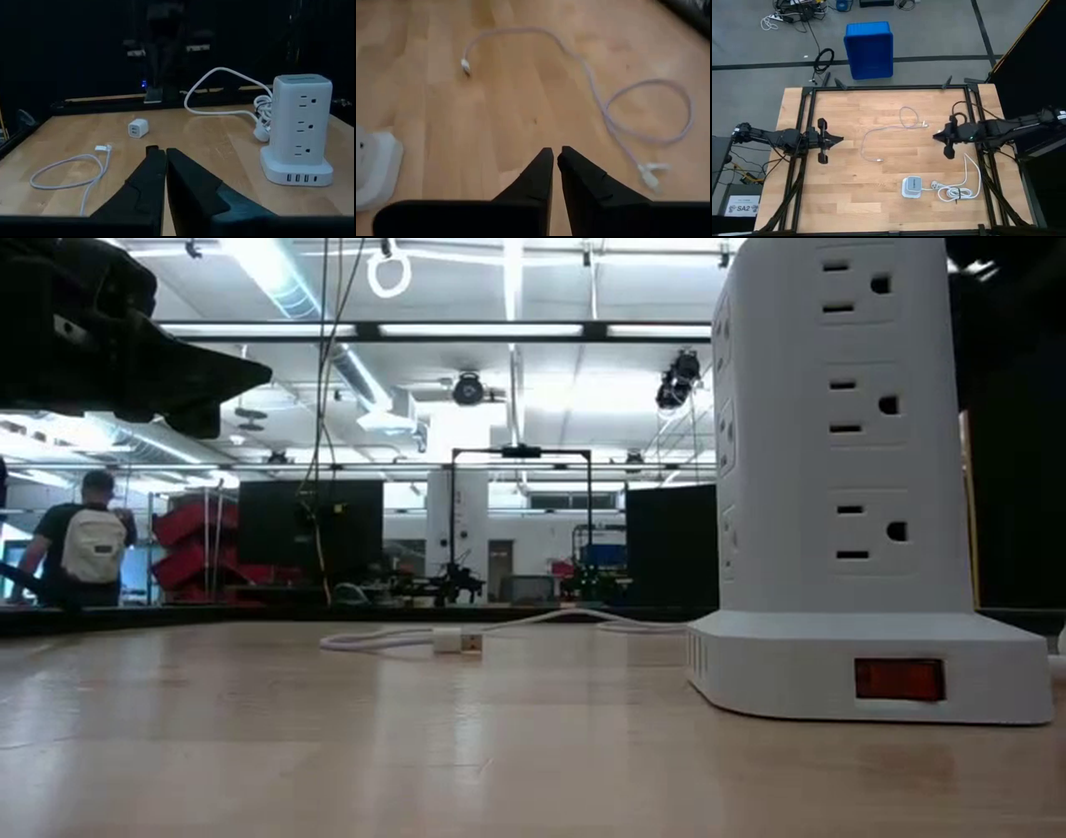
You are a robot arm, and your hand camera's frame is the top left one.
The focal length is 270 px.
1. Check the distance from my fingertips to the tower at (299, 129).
Distance is 342 millimetres.
